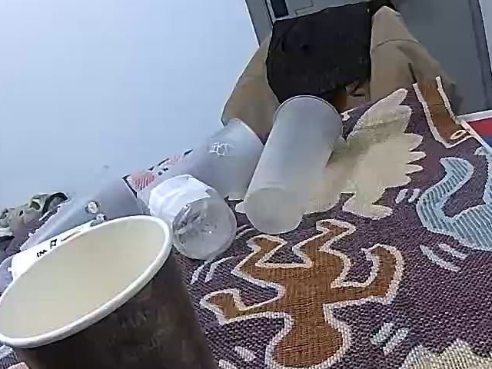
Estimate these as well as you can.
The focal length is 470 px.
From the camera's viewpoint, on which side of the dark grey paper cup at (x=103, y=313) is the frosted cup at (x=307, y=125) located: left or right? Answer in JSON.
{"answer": "right"}
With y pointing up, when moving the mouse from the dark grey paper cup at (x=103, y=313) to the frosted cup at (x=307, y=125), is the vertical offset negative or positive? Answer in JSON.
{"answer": "positive"}
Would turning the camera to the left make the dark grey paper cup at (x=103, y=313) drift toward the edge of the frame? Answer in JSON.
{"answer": "no"}
